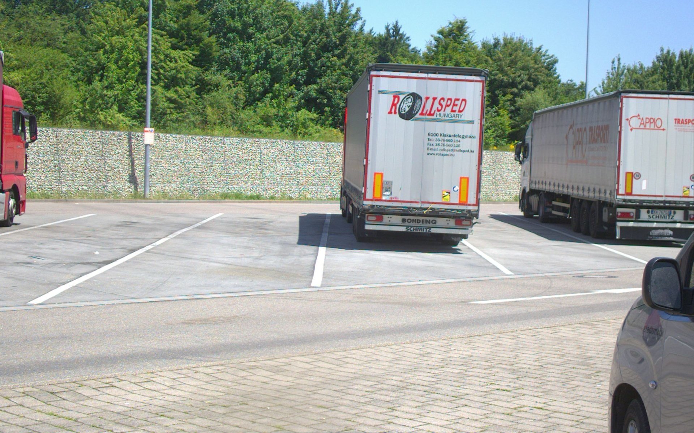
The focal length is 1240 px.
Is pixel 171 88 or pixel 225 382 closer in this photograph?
pixel 225 382

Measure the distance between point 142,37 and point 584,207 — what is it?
72.6 feet

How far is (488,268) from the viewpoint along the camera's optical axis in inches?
929

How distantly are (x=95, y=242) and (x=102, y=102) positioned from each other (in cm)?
2564

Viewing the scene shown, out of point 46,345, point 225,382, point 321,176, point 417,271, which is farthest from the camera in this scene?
point 321,176

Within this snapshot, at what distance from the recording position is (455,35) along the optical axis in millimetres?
70449

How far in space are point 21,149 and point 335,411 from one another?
75.7 feet

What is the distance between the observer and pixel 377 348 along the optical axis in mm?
10457

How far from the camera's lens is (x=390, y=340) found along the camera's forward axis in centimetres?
1203

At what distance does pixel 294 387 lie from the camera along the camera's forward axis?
861 cm

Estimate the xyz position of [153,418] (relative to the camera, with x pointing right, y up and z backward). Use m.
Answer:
(-1.12, -1.21, -7.28)

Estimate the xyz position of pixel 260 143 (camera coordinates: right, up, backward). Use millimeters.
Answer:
(-3578, 2933, -52844)

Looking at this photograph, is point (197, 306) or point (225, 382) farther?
point (197, 306)

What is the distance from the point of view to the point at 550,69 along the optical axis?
7084 cm

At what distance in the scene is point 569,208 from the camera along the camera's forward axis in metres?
42.5

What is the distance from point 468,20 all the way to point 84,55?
25403mm

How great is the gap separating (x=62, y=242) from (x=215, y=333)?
528 inches

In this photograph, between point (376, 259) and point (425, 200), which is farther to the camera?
point (425, 200)

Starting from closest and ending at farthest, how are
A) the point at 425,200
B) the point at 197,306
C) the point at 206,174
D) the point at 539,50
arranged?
the point at 197,306 → the point at 425,200 → the point at 206,174 → the point at 539,50

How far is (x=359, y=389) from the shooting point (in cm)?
853

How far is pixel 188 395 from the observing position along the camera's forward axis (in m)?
8.19

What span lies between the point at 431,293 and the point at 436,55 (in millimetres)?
54175

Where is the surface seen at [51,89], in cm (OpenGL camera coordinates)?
(-1146, 478, -4835)
